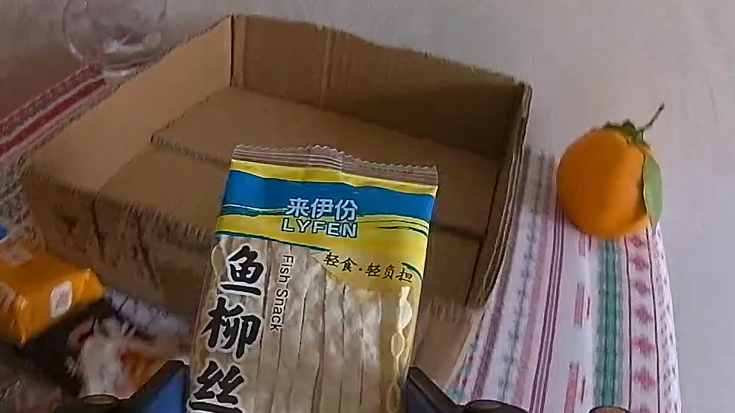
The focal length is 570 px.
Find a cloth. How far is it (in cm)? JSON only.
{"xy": [577, 322], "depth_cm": 31.9}
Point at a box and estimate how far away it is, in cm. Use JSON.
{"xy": [230, 74], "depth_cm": 48.0}
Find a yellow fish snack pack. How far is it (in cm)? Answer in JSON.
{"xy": [303, 346], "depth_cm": 13.7}
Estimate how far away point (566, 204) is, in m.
0.389
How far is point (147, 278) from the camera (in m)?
0.288
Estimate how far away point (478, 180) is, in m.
0.402
